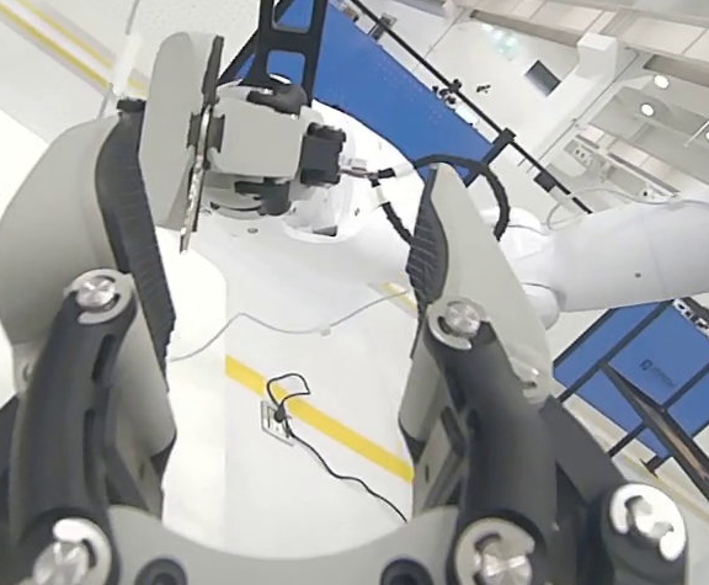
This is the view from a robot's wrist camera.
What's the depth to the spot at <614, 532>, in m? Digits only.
0.092
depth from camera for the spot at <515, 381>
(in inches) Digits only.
4.1
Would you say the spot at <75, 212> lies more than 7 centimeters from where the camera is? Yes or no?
yes
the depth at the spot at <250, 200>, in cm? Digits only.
32.4
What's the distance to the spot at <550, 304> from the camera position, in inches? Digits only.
24.8
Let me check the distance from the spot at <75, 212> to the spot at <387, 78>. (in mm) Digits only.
3069
